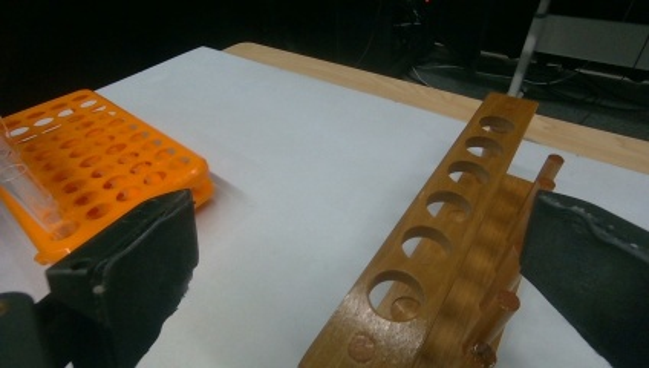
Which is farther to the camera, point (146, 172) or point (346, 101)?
point (346, 101)

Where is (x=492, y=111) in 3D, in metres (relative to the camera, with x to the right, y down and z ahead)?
(0.120, -0.051, 0.236)

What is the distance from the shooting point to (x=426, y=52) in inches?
78.62

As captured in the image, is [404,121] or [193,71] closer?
[404,121]

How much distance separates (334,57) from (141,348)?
1.674m

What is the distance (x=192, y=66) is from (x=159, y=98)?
0.358ft

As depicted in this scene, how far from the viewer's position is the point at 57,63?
2.908ft

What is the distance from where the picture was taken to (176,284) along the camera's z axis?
0.252 ft

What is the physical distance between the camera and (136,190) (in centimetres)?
25.4

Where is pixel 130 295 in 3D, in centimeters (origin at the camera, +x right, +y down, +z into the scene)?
(-3.6, 2.1, 6.1)

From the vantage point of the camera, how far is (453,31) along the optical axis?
68.34 inches

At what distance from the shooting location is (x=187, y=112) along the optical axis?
1.421ft

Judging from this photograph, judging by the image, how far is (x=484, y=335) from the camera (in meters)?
0.163

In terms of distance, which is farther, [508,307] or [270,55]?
[270,55]

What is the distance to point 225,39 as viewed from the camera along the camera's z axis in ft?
4.739

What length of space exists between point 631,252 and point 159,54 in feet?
4.447

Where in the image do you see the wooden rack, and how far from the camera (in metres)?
[450,230], 0.159 metres
